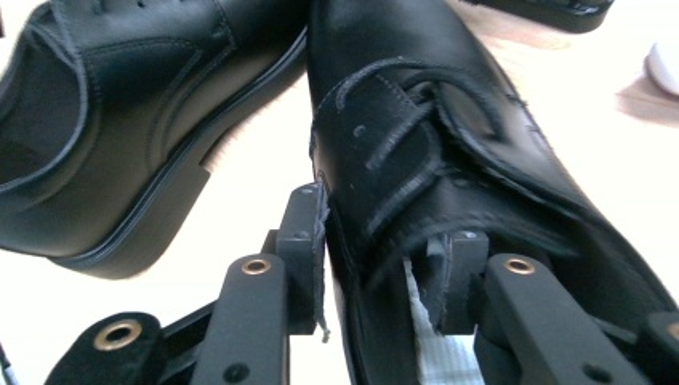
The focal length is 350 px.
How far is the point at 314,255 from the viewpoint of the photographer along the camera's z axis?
0.079 meters

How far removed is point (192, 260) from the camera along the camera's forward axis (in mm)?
209

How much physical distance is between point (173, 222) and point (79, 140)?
0.257 feet

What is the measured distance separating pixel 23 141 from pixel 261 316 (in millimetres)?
211

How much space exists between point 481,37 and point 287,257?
19.1 centimetres

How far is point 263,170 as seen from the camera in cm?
21.6

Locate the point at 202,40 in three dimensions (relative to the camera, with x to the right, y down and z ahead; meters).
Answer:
(-0.067, -0.075, 0.171)

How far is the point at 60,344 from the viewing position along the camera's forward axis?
0.216m

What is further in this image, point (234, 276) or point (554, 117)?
point (554, 117)

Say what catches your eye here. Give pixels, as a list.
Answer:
- angled black shoe (447, 161)

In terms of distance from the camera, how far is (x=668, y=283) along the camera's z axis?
143mm

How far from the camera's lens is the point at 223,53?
0.181 m

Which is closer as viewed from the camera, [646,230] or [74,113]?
[646,230]

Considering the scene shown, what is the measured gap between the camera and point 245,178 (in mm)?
217

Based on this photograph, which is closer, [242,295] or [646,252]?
[242,295]

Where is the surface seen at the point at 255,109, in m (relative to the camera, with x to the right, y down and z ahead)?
(-0.054, -0.054, 0.226)

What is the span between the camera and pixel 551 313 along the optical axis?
0.193 ft

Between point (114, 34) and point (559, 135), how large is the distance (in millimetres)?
212
